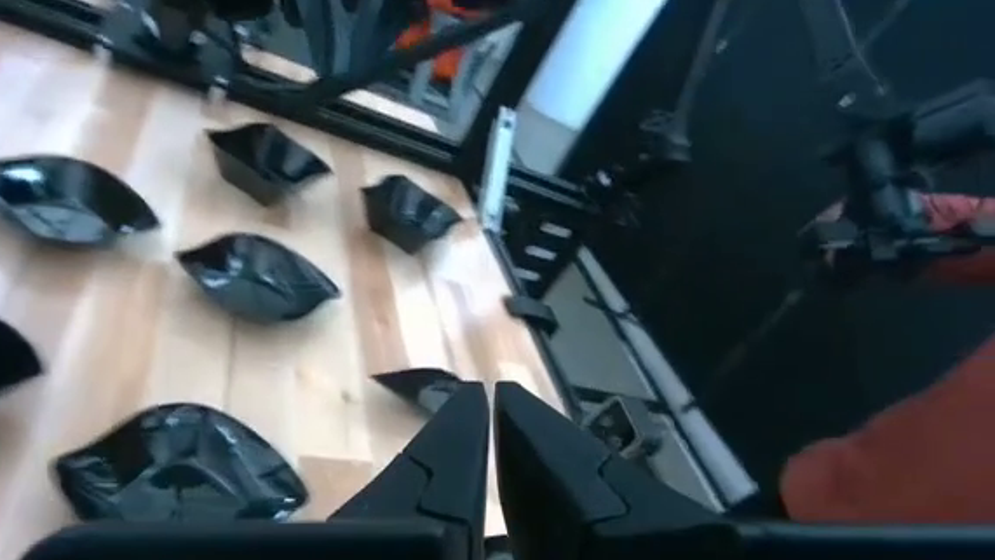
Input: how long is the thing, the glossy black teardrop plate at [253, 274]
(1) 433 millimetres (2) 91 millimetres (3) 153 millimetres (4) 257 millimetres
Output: 2
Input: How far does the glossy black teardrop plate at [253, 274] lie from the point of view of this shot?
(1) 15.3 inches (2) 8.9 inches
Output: 1
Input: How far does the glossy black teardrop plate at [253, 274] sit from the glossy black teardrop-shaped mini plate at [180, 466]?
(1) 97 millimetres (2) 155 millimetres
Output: 2
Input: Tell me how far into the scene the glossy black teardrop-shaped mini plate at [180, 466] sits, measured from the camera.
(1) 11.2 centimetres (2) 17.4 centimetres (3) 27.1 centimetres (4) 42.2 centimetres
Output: 3
